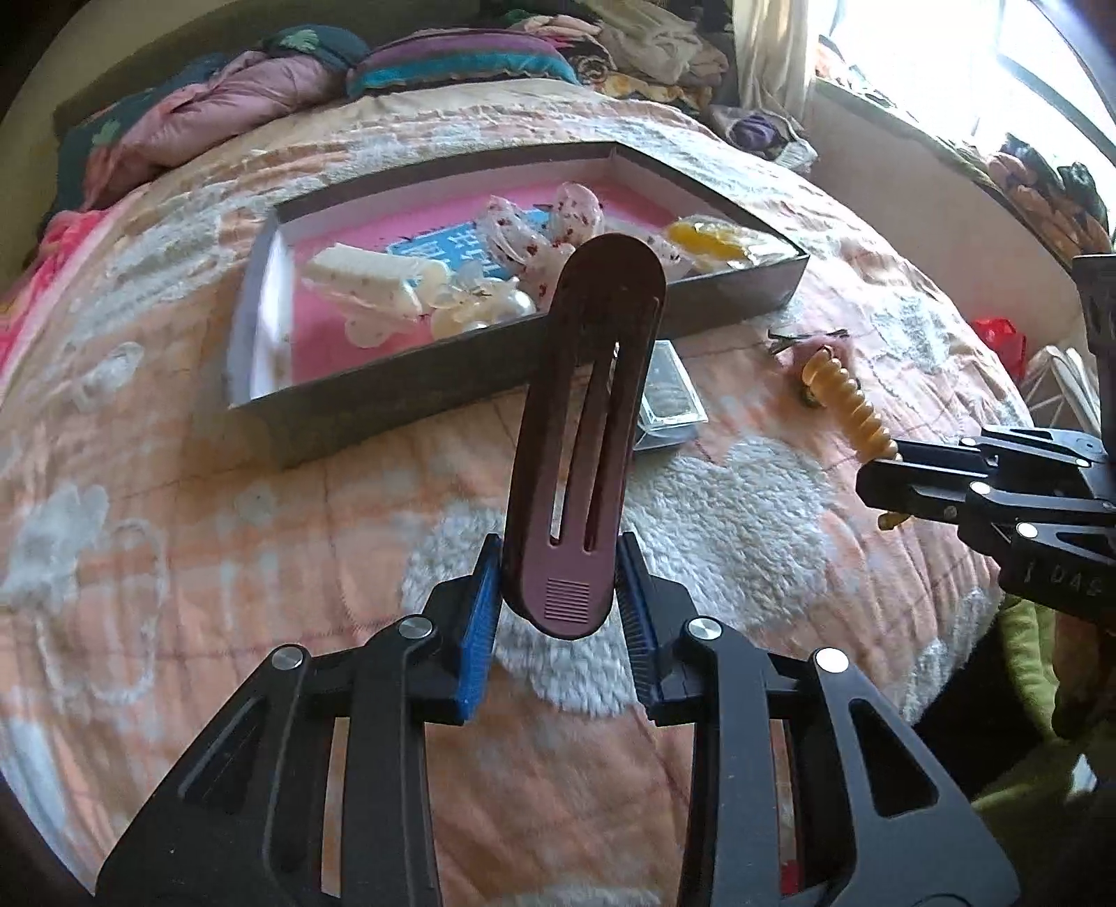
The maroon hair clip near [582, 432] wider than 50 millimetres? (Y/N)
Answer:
N
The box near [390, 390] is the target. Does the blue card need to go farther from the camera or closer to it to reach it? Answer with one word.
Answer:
Closer
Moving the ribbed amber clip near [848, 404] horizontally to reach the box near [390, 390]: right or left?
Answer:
Left
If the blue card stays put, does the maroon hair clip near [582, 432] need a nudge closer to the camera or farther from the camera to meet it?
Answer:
Farther
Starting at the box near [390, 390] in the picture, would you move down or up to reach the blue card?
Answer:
Up
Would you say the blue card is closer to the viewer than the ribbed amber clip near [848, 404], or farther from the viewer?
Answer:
Farther
